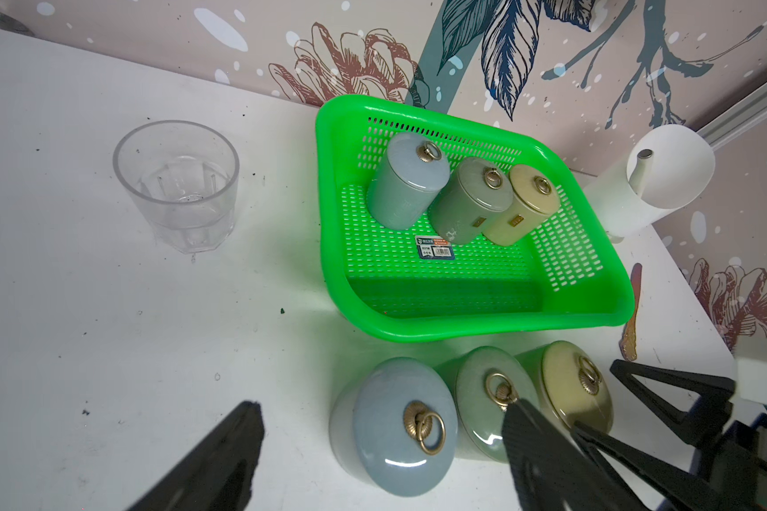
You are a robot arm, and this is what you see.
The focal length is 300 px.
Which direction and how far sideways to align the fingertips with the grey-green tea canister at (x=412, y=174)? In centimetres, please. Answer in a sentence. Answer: Laterally, the grey-green tea canister at (x=412, y=174) lies away from the gripper tips by 2.8 cm to the right.
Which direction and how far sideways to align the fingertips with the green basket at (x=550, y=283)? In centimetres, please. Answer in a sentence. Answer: Laterally, the green basket at (x=550, y=283) lies away from the gripper tips by 23.0 cm to the right.
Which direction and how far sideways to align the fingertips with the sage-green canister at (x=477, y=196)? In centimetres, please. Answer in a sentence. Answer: Laterally, the sage-green canister at (x=477, y=196) lies away from the gripper tips by 10.3 cm to the right.
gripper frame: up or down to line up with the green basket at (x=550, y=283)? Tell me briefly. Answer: You'd move down.
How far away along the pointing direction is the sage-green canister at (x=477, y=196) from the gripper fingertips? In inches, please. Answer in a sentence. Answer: Only counting the approach direction, the sage-green canister at (x=477, y=196) is forward of the fingertip plane by 10.1 in.
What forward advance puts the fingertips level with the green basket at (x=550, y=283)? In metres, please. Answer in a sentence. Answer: Projected onto the approach axis, the distance from the fingertips to the green basket at (x=550, y=283) comes to 0.282 m.
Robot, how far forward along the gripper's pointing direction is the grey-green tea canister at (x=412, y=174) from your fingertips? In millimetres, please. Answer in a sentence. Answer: The approach-axis offset between the TCP and the grey-green tea canister at (x=412, y=174) is 243 mm.
